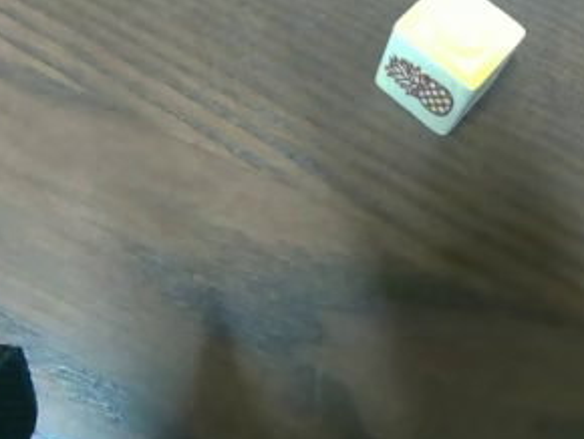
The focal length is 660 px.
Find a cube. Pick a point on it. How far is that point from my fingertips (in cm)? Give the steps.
Where the fingertips would meet: at (320, 383), depth: about 9.5 cm
Cube: at (454, 41), depth: about 18.3 cm
Forward = object depth - fingertip depth = 18.3 - 9.5 = 8.8 cm
Right of the fingertips: about 3.6 cm
Down from the fingertips: about -6.5 cm
Straight-line distance = sqrt(forward^2 + right^2 + down^2) = sqrt(8.8^2 + 3.6^2 + (-6.5)^2) = 11.5 cm
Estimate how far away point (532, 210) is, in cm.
19.9
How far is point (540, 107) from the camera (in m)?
0.216
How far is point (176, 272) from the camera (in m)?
0.177
